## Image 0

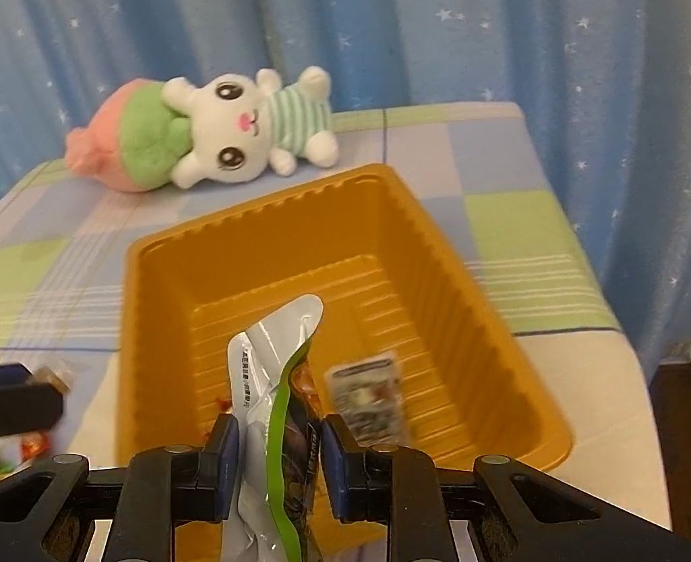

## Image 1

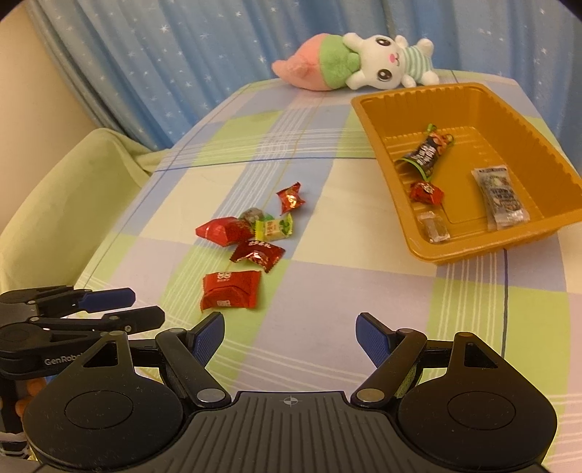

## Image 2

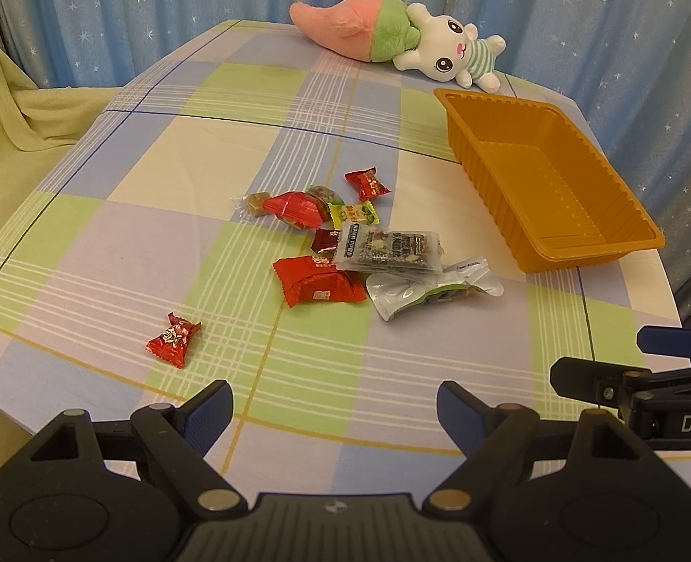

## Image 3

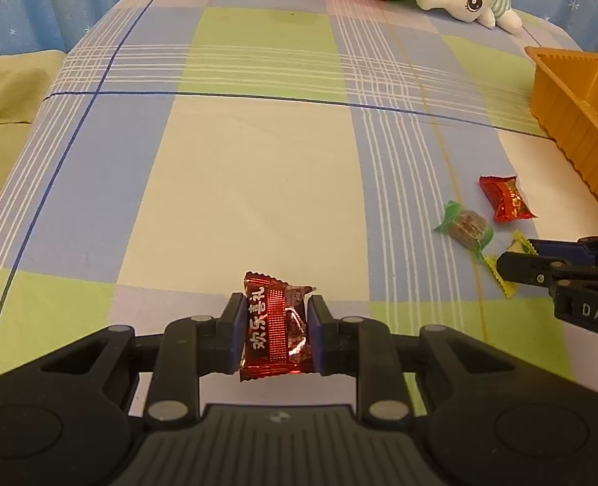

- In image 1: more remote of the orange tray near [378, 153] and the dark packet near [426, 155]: the dark packet
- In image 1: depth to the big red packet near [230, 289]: 26.0 centimeters
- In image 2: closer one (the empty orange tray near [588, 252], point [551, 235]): the empty orange tray near [588, 252]
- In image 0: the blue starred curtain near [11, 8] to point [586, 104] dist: 94.4 centimeters
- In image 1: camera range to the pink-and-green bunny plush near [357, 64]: 43.4 centimeters
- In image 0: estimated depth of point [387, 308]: 36.7 centimeters
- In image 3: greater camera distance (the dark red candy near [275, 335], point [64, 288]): point [64, 288]
